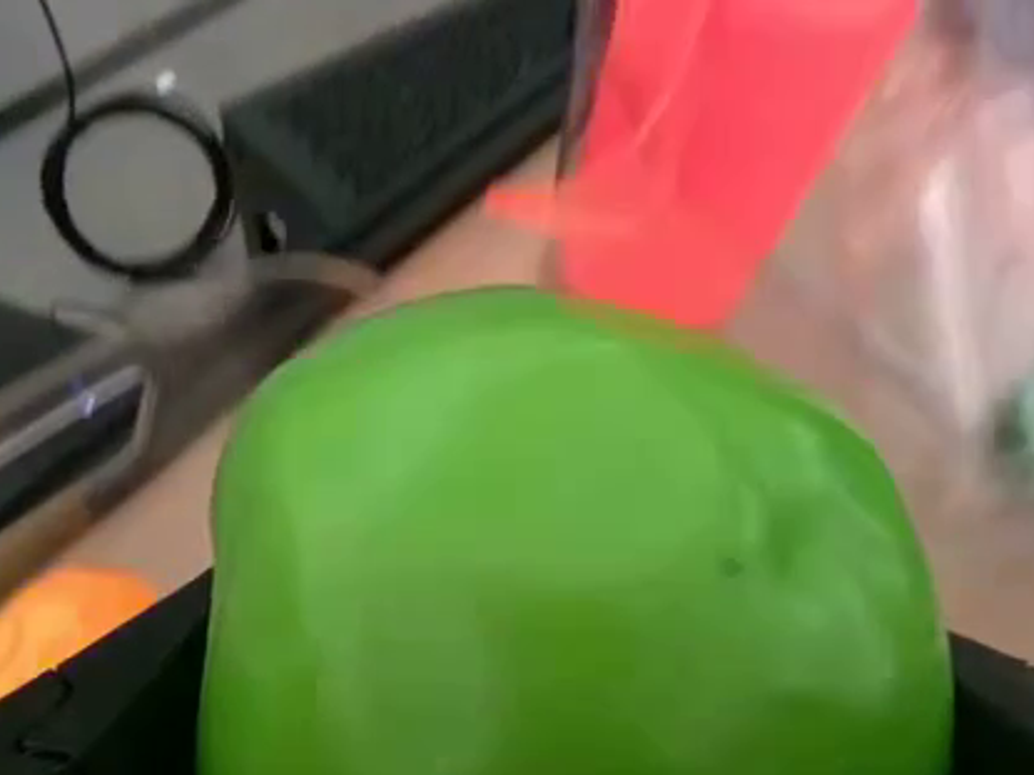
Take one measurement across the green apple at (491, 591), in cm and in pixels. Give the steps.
Real size ≈ 6.1 cm
Opposite edges: (218, 591), (930, 591)
Size in pixels = 930 - 218 = 712 px
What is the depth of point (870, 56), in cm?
19.7
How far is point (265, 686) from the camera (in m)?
0.063
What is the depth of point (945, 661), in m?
0.068
